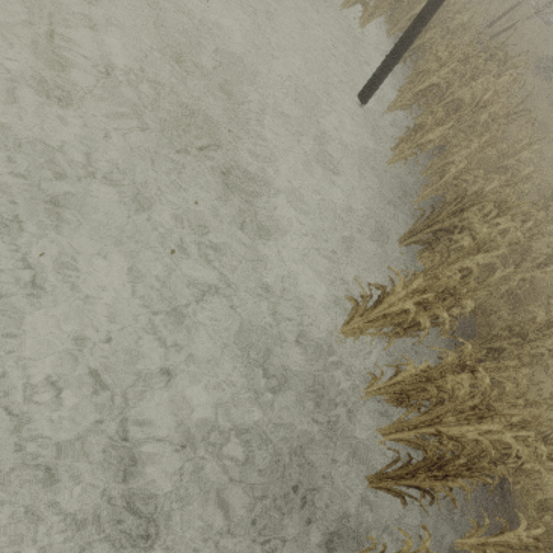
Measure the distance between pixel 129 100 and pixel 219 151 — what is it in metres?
1.53

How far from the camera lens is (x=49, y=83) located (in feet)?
19.9

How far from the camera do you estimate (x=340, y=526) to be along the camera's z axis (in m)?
5.92

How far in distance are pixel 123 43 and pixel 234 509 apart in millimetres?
6696

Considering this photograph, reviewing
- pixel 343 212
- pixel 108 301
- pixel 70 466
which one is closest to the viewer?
pixel 70 466

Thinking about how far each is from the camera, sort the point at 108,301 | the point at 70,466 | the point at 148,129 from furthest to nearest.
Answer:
the point at 148,129 → the point at 108,301 → the point at 70,466

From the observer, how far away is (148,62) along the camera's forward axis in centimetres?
755

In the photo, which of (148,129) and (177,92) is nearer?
(148,129)

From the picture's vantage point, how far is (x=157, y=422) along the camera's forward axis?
4910mm

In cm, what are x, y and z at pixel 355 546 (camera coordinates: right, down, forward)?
(98, 339, 593)

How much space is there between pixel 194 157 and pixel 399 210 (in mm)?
4918

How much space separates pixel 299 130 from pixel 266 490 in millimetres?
6528

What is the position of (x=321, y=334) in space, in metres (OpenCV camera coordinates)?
(0.61, 0.89, 7.30)

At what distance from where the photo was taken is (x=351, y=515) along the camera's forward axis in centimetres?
611

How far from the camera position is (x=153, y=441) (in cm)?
477

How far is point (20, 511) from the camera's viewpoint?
3657mm

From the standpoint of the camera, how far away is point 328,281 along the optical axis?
799 centimetres

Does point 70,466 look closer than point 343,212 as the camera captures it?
Yes

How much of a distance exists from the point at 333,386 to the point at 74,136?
4.79 meters

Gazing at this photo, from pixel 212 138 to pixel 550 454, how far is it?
6.86 meters

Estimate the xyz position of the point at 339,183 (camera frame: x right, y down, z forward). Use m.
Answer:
(1.06, -1.65, 9.52)

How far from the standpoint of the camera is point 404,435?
682 centimetres
